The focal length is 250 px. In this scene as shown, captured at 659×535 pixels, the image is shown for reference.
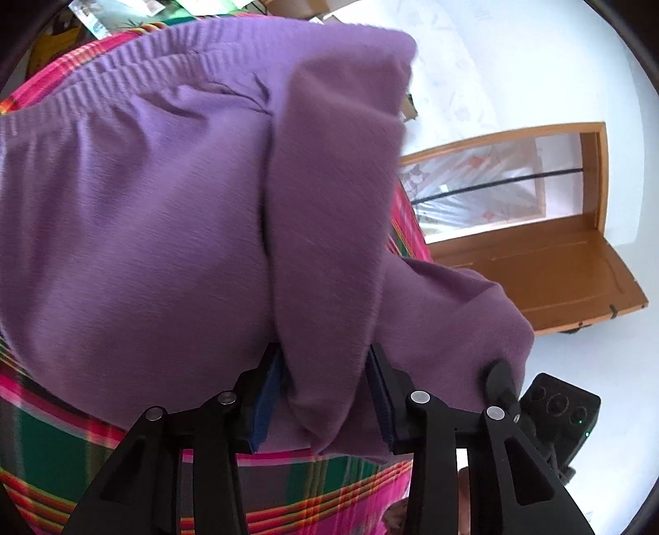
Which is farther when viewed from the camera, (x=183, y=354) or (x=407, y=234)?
(x=407, y=234)

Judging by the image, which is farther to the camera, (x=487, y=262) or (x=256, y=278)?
(x=487, y=262)

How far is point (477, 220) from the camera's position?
68.51 inches

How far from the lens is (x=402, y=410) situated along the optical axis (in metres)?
0.073

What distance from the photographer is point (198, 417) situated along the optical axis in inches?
2.43

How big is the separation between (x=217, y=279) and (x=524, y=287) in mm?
1600

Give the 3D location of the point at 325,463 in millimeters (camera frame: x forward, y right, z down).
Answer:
(176, -2, 156)

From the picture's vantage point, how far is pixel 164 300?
0.267 ft

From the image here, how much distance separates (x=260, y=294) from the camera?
0.105 metres

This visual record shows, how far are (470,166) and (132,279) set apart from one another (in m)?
1.922

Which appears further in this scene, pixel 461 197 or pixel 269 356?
pixel 461 197

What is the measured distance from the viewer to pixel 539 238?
134.5 centimetres

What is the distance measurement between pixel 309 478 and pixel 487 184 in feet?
6.520

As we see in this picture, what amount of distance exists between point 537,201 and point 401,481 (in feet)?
6.866

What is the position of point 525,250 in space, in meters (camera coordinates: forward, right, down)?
(1.357, 1.373, -0.221)

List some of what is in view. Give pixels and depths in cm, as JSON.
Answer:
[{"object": "purple fleece trousers", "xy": [136, 231], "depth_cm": 7.5}]

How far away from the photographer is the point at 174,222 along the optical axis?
8.5cm

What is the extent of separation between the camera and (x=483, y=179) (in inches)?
57.88
